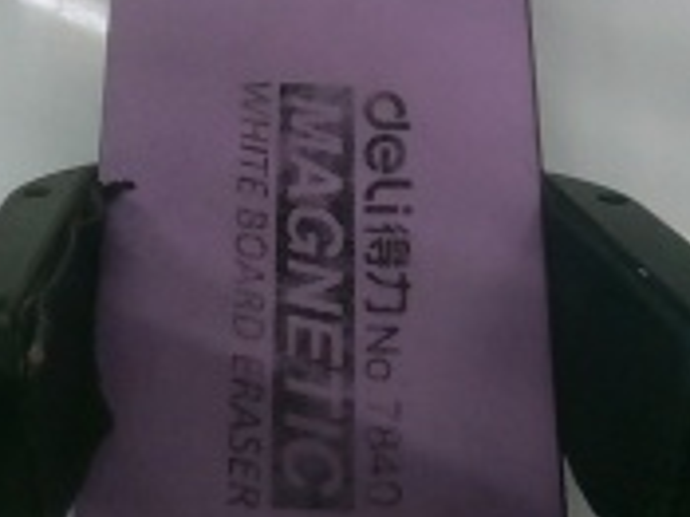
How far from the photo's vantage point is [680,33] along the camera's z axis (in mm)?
136

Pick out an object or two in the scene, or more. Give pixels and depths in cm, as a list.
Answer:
- purple eraser [321, 116]: 8.6 cm

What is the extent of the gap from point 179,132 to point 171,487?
35 millimetres

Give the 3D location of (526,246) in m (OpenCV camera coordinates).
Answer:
(0.017, -0.001, 0.086)

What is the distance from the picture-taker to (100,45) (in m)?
0.126

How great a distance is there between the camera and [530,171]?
87mm

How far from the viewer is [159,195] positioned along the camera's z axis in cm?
8.4

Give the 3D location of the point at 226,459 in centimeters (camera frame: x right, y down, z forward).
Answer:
(-1.1, 1.9, 8.1)

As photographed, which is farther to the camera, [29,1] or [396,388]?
[29,1]

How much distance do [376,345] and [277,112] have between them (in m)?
0.025

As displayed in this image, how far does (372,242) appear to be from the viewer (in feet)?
0.278

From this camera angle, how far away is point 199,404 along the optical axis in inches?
3.21

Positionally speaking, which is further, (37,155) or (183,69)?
(37,155)

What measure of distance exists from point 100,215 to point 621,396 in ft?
0.166

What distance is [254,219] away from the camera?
84 mm

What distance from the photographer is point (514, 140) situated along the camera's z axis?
0.088 meters
